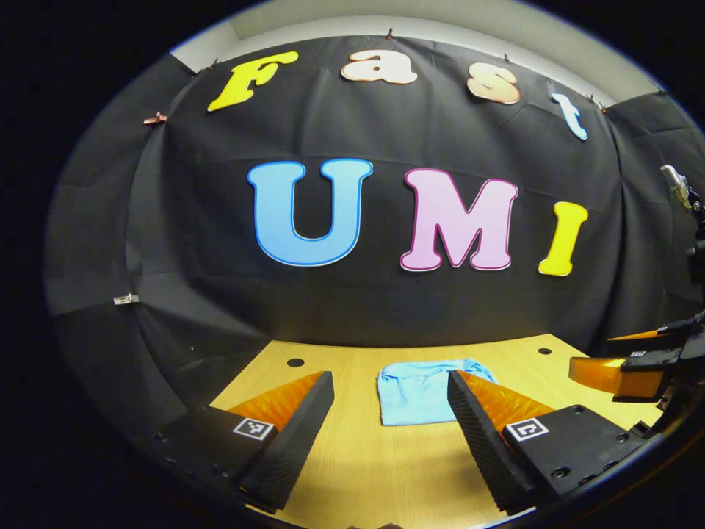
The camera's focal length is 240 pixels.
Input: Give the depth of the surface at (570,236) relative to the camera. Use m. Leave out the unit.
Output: 0.560
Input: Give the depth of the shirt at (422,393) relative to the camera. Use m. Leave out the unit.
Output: 0.478
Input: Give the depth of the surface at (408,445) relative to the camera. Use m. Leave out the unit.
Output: 0.310
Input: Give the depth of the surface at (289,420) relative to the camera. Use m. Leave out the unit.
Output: 0.082
